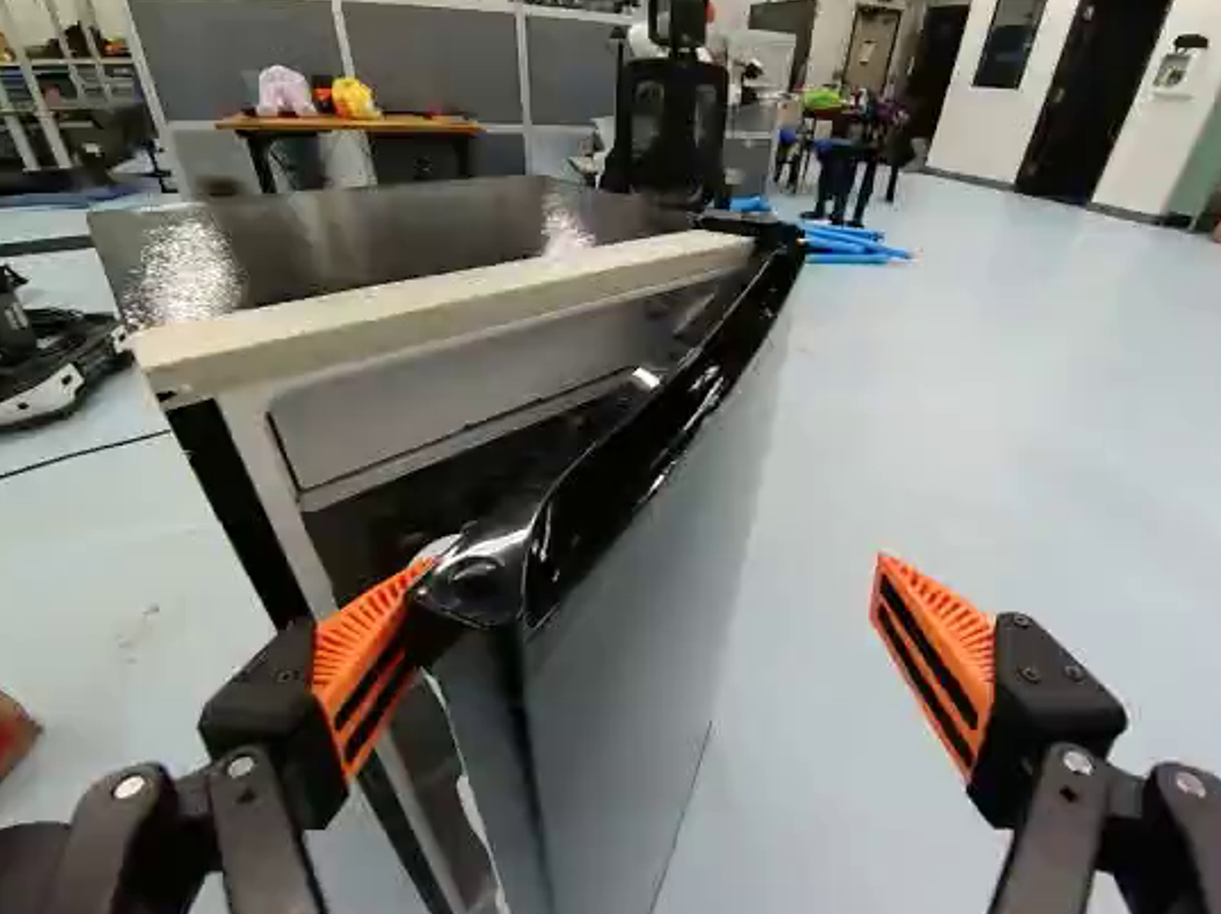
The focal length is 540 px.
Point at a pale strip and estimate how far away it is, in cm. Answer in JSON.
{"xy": [417, 323], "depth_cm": 29.3}
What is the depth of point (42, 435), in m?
1.47
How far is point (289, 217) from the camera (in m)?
0.42
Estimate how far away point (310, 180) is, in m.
2.72
